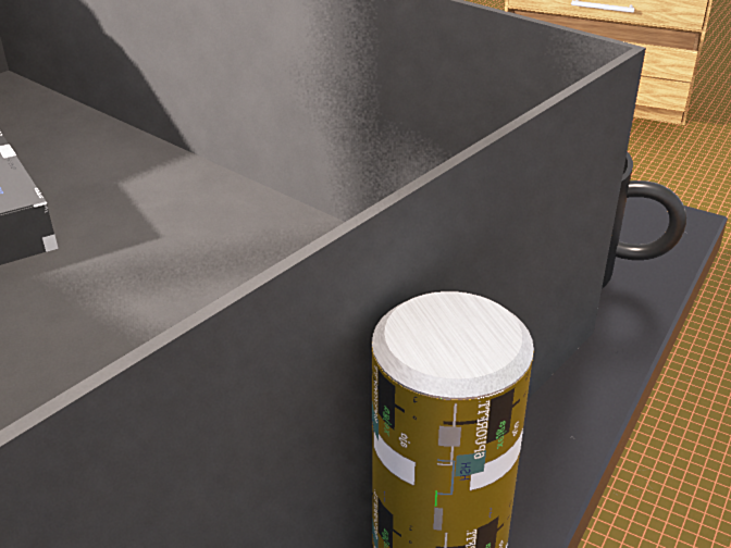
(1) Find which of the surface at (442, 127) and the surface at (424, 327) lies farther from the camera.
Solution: That would be the surface at (442, 127).
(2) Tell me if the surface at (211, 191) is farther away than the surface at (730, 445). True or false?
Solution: false
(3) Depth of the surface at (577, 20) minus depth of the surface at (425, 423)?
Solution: That's about 199.3 cm.
